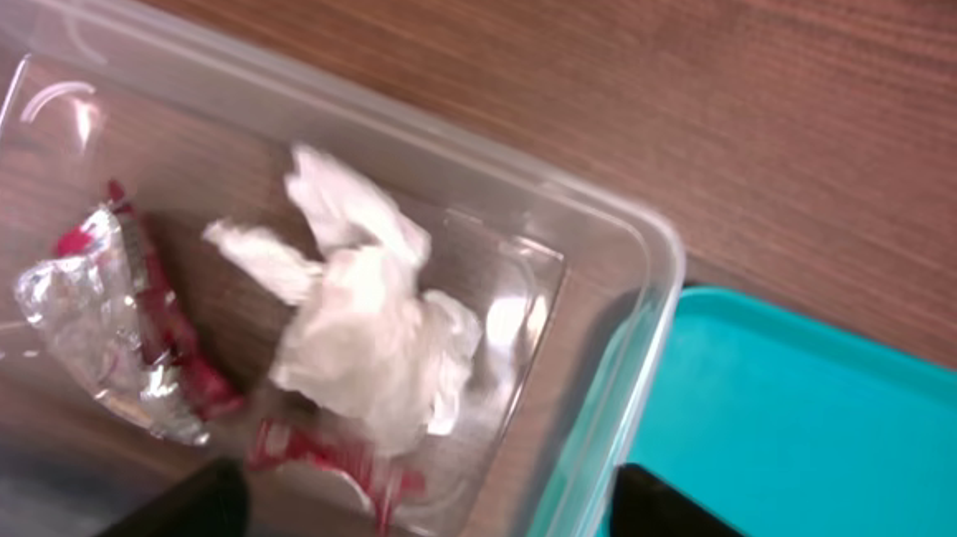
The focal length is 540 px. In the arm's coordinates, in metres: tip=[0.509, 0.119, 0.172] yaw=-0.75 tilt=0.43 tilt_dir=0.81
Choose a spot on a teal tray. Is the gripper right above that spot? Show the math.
Teal tray: at (797, 432)
Where the gripper would land: (427, 365)
Error right in the picture ≈ 0.186 m
Error up in the picture ≈ -0.038 m
Picture right, in the arm's axes = (cos(yaw), sin(yaw)) = (cos(-0.75), sin(-0.75)) = (0.732, -0.682)
Picture up, in the arm's axes = (-sin(yaw), cos(yaw)) = (0.682, 0.732)
Move = error right · picture right + error up · picture up = 0.186 · (0.732, -0.682) + (-0.038) · (0.682, 0.732) = (0.110, -0.155) m
New position = tip + move = (0.509, 0.119) + (0.110, -0.155) = (0.619, -0.036) m
Distance to move = √(0.110² + (-0.155)²) = 0.190 m
Lined up (within 0.02 m)? 0.190 ≥ 0.02, so no
